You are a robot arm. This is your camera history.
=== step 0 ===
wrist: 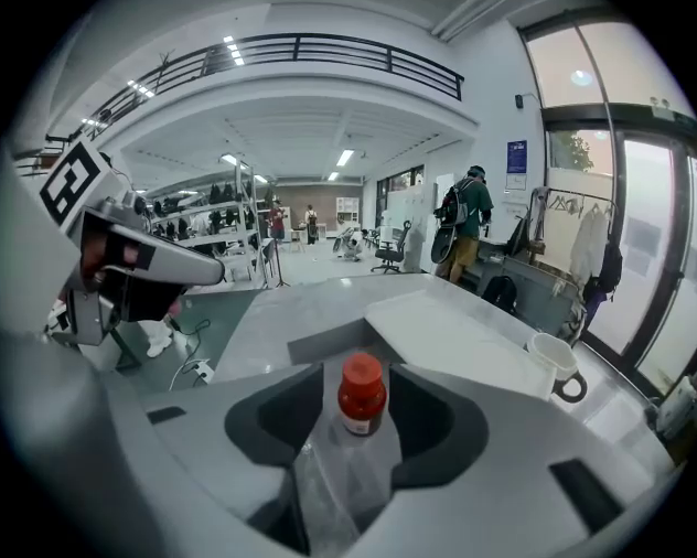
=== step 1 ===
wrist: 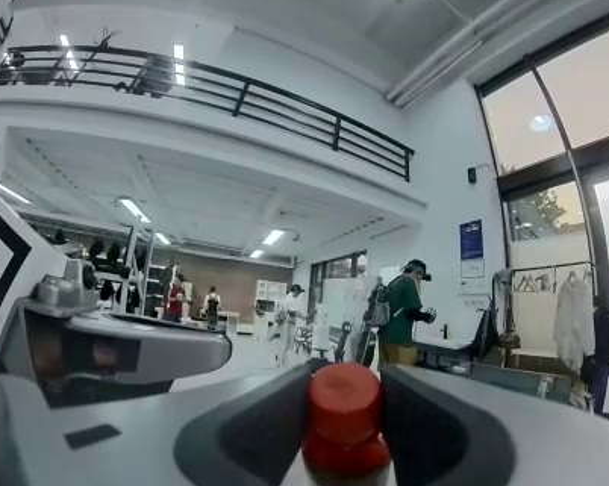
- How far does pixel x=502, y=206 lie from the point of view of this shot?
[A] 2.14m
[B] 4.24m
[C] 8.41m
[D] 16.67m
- A
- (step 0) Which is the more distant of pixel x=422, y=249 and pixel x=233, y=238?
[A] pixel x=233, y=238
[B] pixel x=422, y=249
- B
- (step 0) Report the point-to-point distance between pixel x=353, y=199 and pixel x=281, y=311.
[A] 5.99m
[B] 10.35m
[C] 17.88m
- A
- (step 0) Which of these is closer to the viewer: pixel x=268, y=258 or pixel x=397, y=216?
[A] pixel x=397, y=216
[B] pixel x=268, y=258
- B
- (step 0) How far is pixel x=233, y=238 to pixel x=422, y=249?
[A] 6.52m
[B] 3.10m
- B
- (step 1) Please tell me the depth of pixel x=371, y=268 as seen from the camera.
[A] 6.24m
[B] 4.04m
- B
